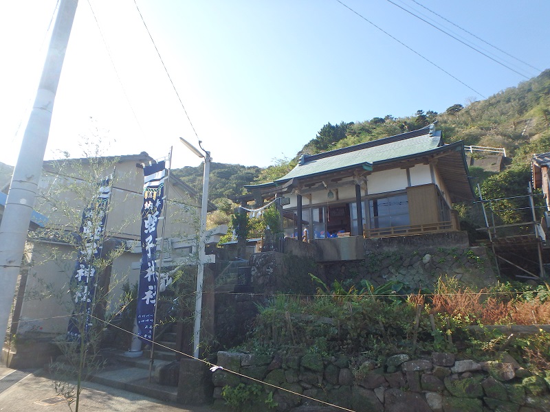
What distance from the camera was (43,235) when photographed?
7891 mm

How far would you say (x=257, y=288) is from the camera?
430 inches

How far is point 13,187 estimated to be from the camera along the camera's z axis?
4289mm

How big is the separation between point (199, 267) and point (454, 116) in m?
51.7

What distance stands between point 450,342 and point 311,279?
6341 millimetres

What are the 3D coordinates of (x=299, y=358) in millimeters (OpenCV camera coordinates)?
(515, 3213, 7566)

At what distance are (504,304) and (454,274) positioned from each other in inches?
159

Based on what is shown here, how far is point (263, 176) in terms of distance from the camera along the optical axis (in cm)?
4016

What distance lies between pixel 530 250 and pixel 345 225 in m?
8.00

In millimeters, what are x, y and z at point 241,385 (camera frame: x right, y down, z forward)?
(-713, 3844, 7668)

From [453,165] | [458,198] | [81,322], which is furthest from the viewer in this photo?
[458,198]

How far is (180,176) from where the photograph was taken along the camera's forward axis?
5397 centimetres

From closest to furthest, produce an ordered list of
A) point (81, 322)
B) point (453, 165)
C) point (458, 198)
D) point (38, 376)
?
point (81, 322) < point (38, 376) < point (453, 165) < point (458, 198)

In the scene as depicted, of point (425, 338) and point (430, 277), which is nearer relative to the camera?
point (425, 338)

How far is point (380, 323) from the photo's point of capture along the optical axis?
737 centimetres

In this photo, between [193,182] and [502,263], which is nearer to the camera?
[502,263]

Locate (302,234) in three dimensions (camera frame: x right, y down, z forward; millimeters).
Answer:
(1332, 1365, 17156)

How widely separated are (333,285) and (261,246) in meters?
2.79

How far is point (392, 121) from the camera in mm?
46281

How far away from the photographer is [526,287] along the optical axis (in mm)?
10289

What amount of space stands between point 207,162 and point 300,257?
4920 millimetres

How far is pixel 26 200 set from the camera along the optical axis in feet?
14.2
